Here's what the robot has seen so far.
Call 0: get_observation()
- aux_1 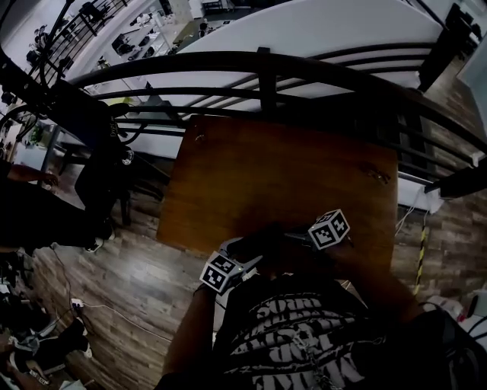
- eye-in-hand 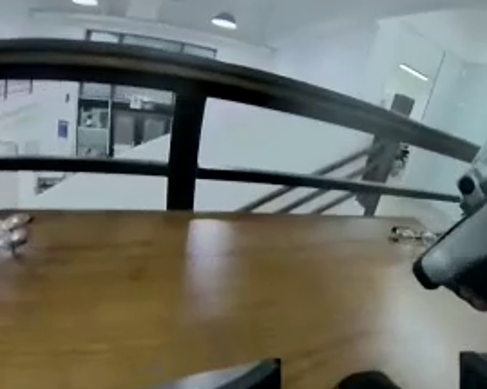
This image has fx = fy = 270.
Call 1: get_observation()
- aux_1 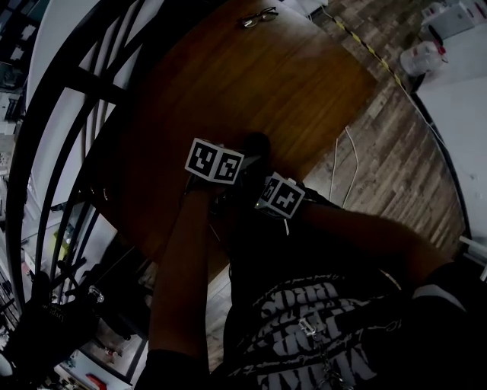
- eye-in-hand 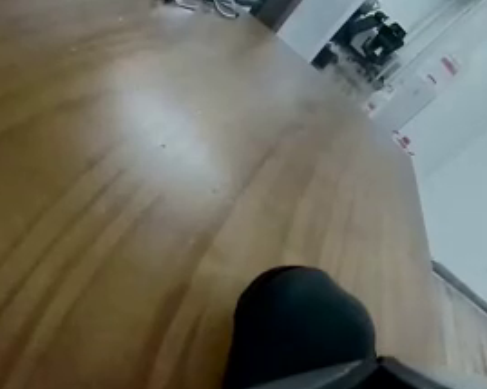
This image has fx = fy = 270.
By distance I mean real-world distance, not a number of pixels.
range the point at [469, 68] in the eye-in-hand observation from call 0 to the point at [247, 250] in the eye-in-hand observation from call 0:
469 cm
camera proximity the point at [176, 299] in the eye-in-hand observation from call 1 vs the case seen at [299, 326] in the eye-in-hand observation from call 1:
the case seen at [299, 326] in the eye-in-hand observation from call 1
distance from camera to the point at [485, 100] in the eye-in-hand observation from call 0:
278 cm
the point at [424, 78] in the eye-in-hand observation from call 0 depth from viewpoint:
339 cm
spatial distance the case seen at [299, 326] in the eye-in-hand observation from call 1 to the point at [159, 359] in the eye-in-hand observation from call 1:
6 cm
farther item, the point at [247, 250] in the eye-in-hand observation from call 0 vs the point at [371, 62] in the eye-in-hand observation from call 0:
the point at [371, 62] in the eye-in-hand observation from call 0
